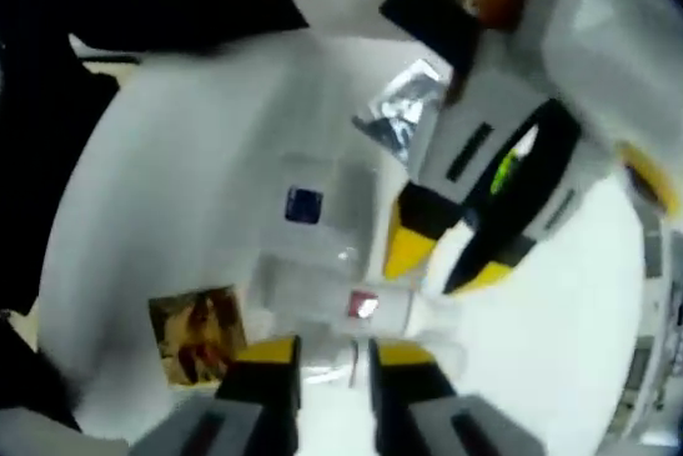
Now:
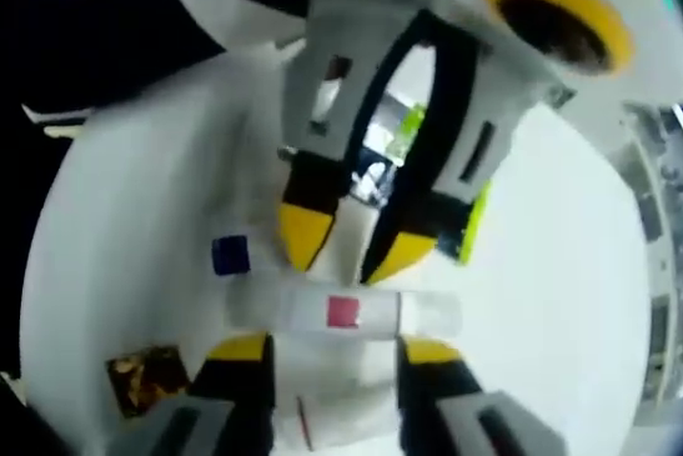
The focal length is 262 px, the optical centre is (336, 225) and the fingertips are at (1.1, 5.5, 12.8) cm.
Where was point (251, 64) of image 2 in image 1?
[329, 40]
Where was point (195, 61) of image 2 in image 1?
[270, 27]
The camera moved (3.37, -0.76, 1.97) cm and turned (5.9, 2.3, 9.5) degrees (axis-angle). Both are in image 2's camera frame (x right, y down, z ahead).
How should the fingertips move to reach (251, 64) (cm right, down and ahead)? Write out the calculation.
Same point in image 1: (329, 40)
Lens distortion: too large to triangulate
Estimated depth ≈ 20.0 cm
Right of the camera ≈ -7.8 cm
Down from the camera ≈ -14.9 cm
From the fingertips = (right, down, depth) - fingertips = (-7.8, -14.9, 20.0) - (1.1, 5.5, 12.8) = (-8.9, -20.4, 7.2) cm
Would closing now pinch that exact spot? no
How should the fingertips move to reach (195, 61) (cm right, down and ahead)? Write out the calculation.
Same point in image 1: (270, 27)
Lens distortion: too large to triangulate
Estimated depth ≈ 19.1 cm
Right of the camera ≈ -13.7 cm
Down from the camera ≈ -15.9 cm
From the fingertips = (right, down, depth) - fingertips = (-13.7, -15.9, 19.1) - (1.1, 5.5, 12.8) = (-14.8, -21.4, 6.3) cm
Would closing now pinch that exact spot? no
